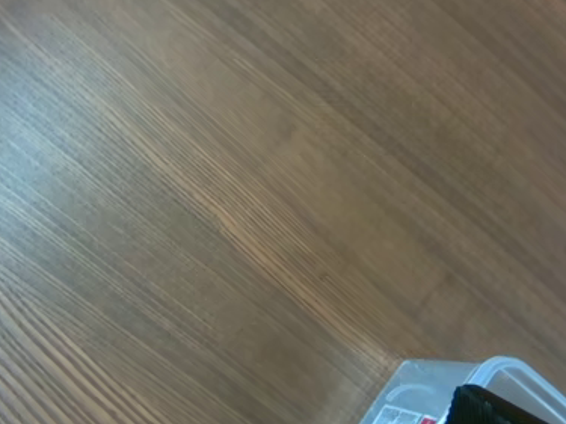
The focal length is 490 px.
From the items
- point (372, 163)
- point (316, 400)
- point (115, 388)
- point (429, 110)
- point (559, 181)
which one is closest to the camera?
point (115, 388)

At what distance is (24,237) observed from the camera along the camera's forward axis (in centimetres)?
30.0

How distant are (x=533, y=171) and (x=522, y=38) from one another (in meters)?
0.121

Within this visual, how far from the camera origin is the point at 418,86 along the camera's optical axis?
42.1 cm

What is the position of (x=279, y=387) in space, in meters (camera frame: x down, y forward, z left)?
(0.122, 0.338, 0.003)

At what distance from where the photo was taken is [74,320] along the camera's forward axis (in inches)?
11.87

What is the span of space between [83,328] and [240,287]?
0.109m

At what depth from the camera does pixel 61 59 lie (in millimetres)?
330

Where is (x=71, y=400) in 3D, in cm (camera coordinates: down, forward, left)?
(12.0, 29.2, 13.4)

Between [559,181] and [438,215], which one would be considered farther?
[559,181]

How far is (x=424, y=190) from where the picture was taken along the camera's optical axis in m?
0.404

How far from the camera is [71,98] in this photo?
0.327m

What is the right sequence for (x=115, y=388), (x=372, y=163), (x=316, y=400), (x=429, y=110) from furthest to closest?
1. (x=429, y=110)
2. (x=372, y=163)
3. (x=316, y=400)
4. (x=115, y=388)

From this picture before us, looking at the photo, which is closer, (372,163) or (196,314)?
(196,314)

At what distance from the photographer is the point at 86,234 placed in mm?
314

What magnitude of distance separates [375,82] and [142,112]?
18.7 cm

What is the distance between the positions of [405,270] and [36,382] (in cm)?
27.3

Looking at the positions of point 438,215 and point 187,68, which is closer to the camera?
point 187,68

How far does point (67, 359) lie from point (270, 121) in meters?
0.221

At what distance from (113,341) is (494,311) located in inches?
11.50

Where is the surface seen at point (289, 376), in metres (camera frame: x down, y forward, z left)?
(0.115, 0.341, -0.003)

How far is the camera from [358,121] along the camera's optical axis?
397mm

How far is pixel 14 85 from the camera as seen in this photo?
316 mm
